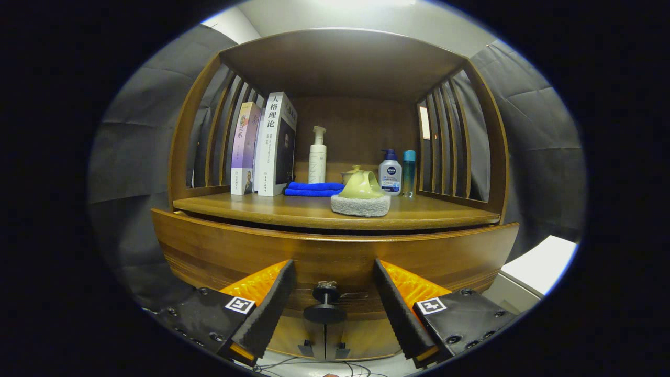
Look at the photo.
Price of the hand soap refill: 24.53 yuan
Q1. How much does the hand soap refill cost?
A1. The hand soap refill costs 24.53 yuan.

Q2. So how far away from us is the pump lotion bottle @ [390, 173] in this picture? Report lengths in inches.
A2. 16.8 inches

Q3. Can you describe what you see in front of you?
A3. I see a wooden cabinet with an open shelf and slatted sides, and a drawer below it. On the shelf are books, some bottles, a folded blue cloth and a grey pad with a yellow-green top. My two gripper fingers, with orange parts and black-and-white markers, reach in from below.

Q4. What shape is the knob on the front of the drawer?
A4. The knob is round.

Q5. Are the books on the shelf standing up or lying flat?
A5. The books are standing upright.

